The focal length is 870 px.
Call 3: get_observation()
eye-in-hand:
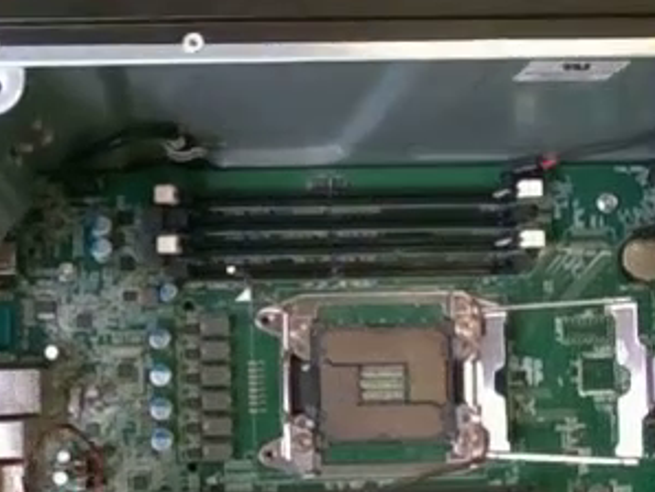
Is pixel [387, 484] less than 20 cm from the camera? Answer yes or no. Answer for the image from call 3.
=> no
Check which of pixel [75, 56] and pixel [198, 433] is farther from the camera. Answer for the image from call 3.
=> pixel [198, 433]
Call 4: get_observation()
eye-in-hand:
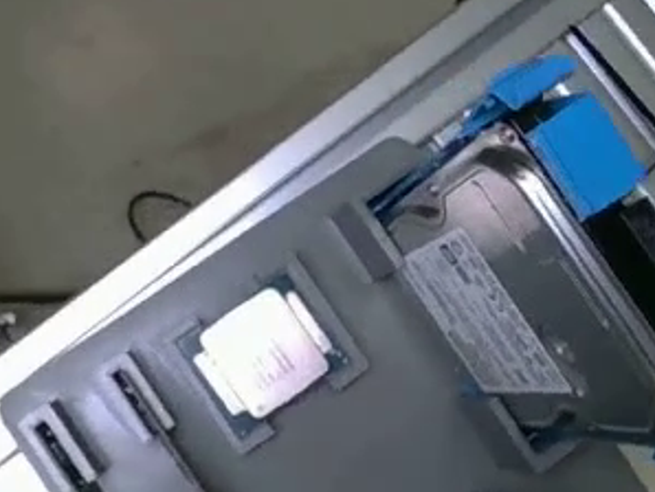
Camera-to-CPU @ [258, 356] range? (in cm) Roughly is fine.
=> 34 cm
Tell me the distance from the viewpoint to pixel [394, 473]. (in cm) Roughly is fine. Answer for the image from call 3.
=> 36 cm
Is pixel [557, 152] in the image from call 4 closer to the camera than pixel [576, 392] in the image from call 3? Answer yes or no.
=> yes
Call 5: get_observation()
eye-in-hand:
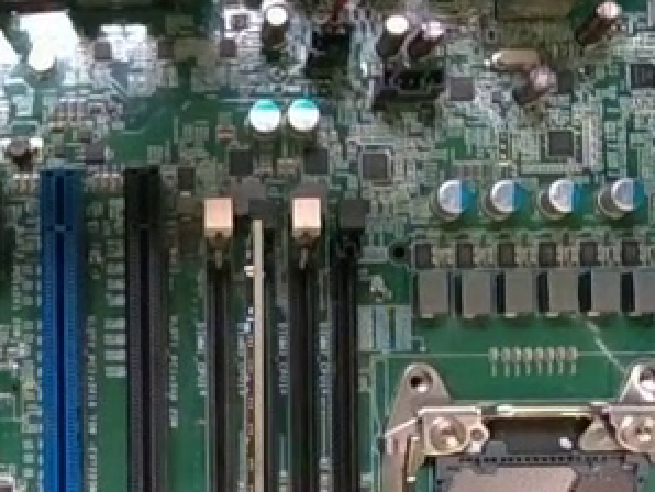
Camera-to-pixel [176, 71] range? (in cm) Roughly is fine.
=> 22 cm
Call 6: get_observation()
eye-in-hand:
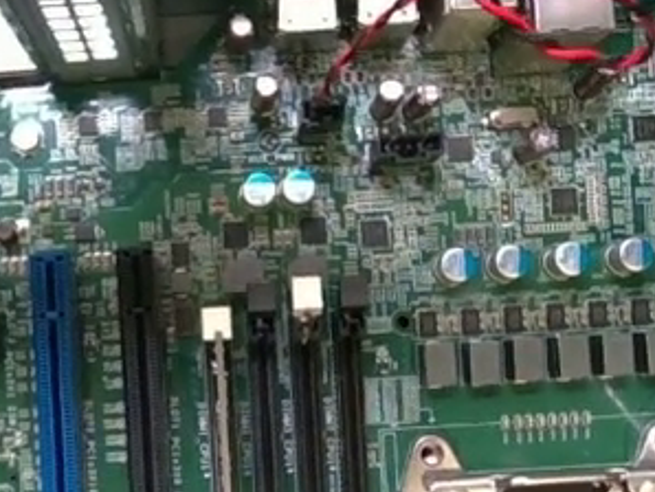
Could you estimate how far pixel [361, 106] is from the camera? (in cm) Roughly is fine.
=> 22 cm
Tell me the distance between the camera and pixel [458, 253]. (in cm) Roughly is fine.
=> 21 cm
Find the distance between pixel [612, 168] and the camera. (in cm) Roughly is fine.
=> 23 cm
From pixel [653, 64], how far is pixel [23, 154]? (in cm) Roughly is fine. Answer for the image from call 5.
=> 16 cm
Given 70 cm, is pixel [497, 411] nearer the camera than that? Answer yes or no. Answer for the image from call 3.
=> yes
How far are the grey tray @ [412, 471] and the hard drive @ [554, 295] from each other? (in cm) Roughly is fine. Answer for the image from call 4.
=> 14 cm
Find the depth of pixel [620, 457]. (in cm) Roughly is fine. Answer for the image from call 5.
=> 22 cm
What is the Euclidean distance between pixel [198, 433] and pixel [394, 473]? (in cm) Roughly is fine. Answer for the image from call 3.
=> 8 cm
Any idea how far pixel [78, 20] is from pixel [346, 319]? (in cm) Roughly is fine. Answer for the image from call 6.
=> 9 cm
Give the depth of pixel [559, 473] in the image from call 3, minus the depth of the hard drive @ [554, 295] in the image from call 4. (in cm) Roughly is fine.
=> 12 cm
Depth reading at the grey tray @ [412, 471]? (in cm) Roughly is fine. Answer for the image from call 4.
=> 36 cm
